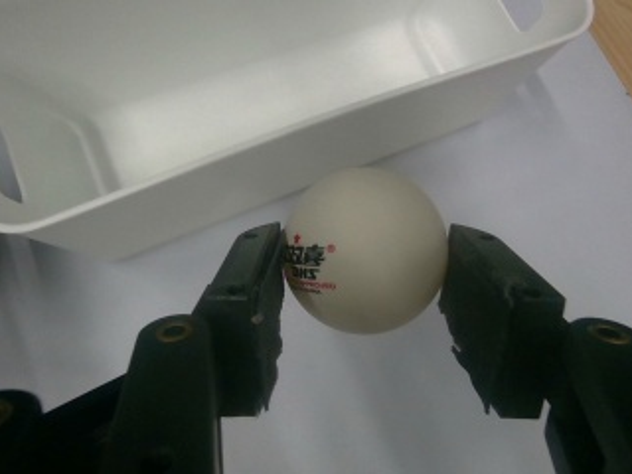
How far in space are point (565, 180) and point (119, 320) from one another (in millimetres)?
291

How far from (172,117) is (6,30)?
0.307 ft

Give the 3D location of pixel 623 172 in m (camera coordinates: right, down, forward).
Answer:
(0.212, -0.044, 0.291)

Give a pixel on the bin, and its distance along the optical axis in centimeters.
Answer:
[202,188], 18.4 centimeters

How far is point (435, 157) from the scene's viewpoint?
0.278m

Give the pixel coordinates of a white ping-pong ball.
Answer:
(368,249)

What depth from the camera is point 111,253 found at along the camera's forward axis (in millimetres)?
219

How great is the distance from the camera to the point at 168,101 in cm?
26.5

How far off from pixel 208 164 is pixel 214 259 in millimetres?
97

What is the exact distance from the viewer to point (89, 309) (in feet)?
0.770

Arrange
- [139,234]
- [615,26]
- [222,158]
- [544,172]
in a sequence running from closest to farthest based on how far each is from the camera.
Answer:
1. [222,158]
2. [139,234]
3. [544,172]
4. [615,26]

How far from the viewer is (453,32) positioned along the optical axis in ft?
0.929

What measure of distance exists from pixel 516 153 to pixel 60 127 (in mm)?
282

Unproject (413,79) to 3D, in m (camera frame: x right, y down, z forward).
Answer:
(0.065, -0.105, 0.286)

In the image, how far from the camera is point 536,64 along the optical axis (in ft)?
0.686

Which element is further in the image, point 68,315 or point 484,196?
point 484,196

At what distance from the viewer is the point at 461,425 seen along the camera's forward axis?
9.49 inches

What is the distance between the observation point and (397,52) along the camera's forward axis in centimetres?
28.9
